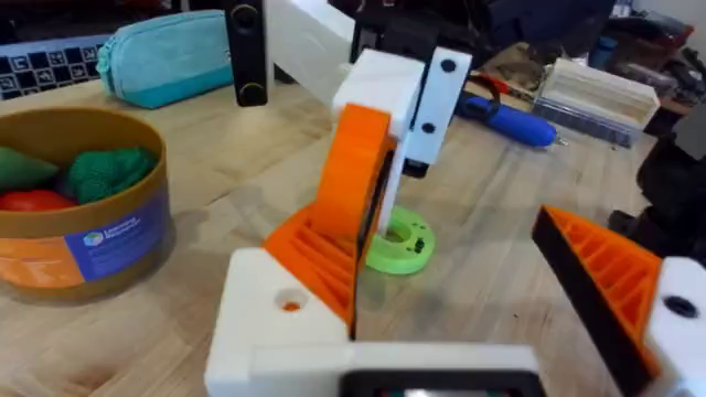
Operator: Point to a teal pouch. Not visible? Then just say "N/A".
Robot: (166, 55)
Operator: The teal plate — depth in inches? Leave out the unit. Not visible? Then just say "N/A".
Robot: N/A
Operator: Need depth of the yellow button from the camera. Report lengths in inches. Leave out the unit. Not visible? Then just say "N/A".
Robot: N/A
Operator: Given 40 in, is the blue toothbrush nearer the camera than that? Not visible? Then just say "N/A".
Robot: N/A
